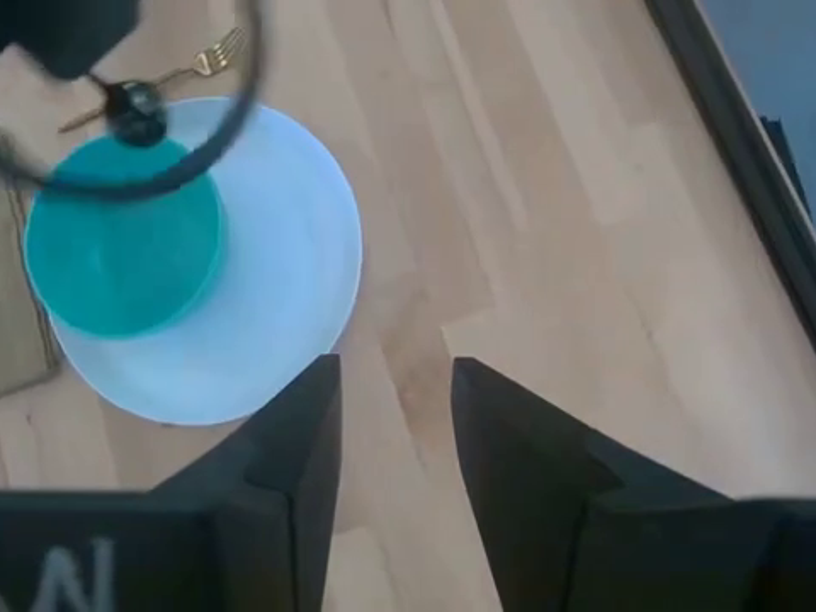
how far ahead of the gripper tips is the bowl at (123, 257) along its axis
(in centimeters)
About 33.6 cm

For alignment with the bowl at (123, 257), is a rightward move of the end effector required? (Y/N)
N

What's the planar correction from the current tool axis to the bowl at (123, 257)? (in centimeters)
Left by 18.8 cm; down by 6.3 cm

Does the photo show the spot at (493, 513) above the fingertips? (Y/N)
N

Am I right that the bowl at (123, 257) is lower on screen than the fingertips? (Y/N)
N

